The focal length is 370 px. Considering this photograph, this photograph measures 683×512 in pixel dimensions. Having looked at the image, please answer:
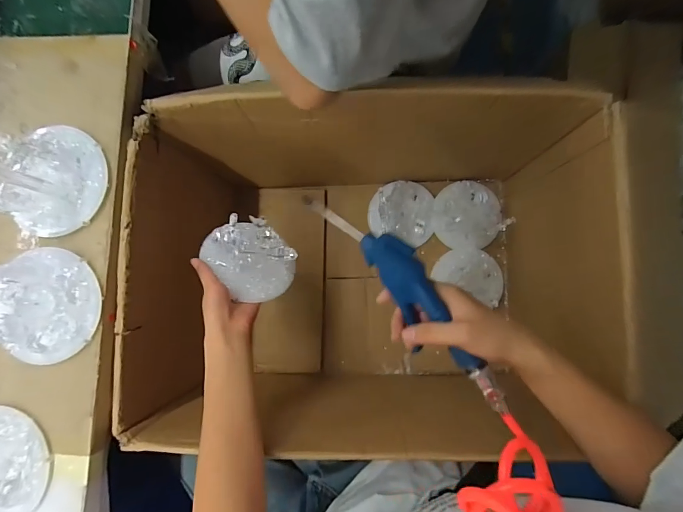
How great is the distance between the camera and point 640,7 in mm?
1040

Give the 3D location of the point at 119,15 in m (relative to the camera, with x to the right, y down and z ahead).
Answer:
(-0.271, -0.294, 0.446)

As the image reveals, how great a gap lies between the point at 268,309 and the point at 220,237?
26.4 centimetres

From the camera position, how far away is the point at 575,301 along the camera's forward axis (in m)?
0.470

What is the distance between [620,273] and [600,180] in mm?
108

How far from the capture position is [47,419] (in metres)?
0.422

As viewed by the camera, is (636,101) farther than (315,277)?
Yes

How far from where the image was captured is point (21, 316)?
1.373 ft

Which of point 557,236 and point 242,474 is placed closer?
point 242,474

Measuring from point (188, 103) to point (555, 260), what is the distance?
532 millimetres

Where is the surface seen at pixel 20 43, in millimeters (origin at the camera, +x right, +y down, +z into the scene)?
(-402, -267, 458)

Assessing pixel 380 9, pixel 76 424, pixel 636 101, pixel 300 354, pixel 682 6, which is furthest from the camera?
pixel 636 101

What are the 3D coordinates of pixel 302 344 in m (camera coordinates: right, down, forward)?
(-0.073, 0.170, 0.698)

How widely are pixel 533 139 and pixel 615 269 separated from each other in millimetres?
228

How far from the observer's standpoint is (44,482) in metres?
0.410

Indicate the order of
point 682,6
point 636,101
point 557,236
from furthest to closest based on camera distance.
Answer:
point 636,101 → point 682,6 → point 557,236

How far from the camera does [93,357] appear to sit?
420mm

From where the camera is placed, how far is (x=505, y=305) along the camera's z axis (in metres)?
0.694

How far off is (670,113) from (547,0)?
0.546m

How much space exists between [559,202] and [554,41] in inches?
42.73

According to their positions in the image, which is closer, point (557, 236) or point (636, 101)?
point (557, 236)

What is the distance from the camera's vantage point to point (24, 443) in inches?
16.31

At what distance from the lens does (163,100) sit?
0.441m
